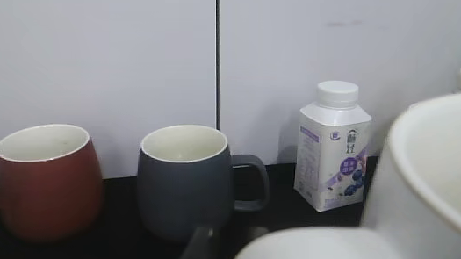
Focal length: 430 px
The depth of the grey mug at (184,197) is 36.6 cm.
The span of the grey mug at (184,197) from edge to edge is 10.8 cm.
